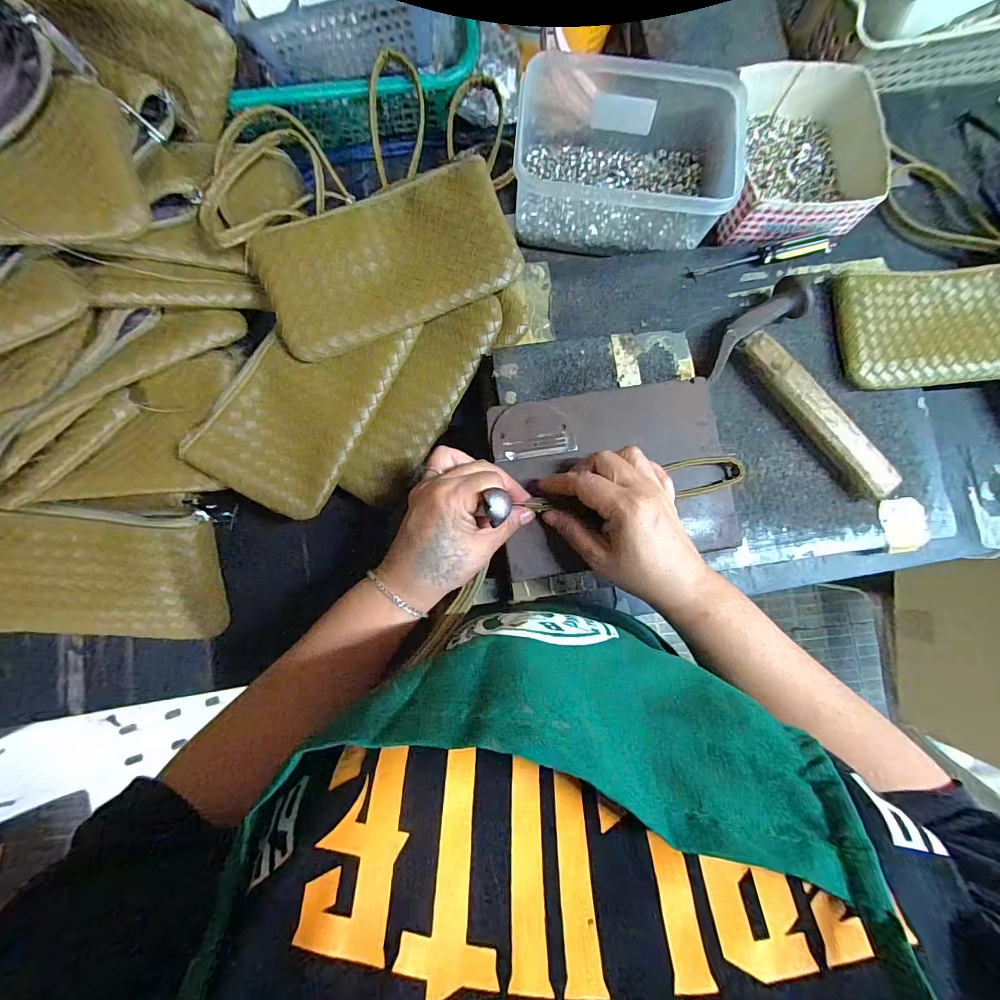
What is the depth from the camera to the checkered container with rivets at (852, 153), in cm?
41.1
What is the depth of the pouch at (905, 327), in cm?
39.6
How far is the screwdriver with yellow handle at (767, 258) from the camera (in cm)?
40.6
